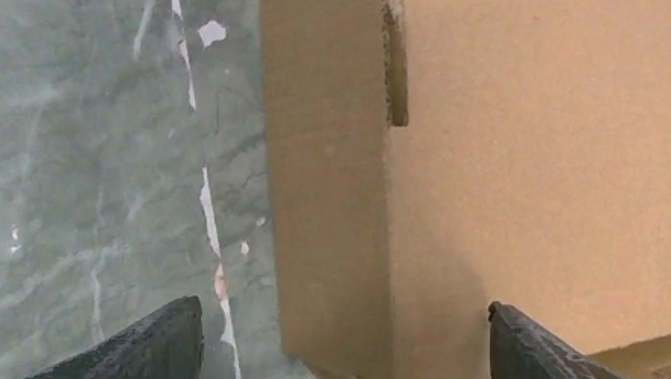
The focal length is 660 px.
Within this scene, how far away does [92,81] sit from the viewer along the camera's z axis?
0.172 m

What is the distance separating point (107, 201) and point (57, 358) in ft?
0.135

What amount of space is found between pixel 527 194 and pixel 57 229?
117 mm

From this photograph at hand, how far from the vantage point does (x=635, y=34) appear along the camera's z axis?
0.182 m

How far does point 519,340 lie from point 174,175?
4.14 inches

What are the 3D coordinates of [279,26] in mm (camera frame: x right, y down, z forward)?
(-15, -44, 183)

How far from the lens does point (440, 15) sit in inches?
5.85

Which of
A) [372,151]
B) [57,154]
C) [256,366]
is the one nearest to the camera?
[372,151]

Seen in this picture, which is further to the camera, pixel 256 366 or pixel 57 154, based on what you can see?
pixel 256 366

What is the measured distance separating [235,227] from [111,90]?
49mm

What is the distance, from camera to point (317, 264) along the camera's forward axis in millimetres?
170

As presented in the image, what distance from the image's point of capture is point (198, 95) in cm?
18.5

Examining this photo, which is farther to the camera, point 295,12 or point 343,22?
point 295,12

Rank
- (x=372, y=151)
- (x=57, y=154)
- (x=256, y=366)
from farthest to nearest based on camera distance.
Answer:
(x=256, y=366)
(x=57, y=154)
(x=372, y=151)

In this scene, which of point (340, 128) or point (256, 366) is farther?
point (256, 366)

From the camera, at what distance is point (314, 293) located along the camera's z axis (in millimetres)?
173

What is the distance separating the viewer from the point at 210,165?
18.6 centimetres

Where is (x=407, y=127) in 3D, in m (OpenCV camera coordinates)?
(0.016, -0.013, 0.144)

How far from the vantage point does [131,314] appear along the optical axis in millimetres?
174

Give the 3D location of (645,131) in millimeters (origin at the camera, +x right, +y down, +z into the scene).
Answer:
(89, -17, 184)

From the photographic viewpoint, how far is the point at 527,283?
161 millimetres

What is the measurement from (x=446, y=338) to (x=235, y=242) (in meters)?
0.069

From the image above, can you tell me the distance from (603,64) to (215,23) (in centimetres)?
10.7
